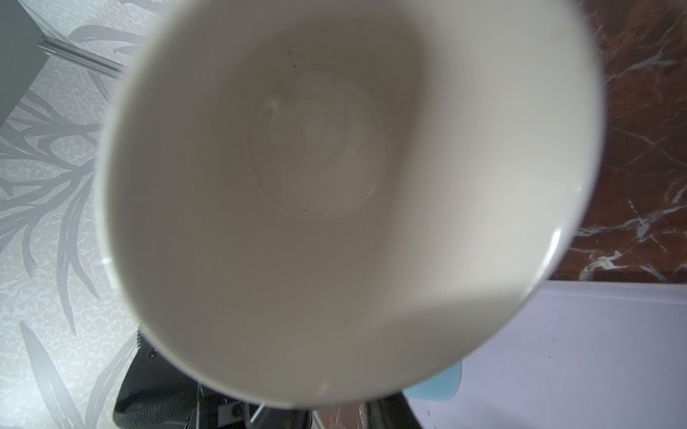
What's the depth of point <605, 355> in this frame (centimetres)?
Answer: 17.8 centimetres
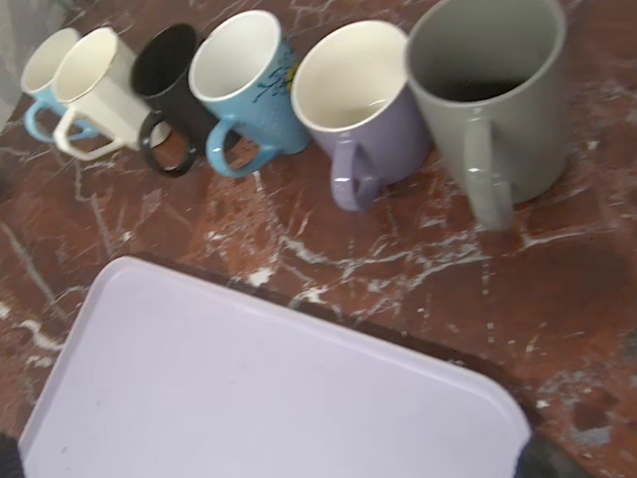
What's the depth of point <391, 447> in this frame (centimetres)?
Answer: 32.5 centimetres
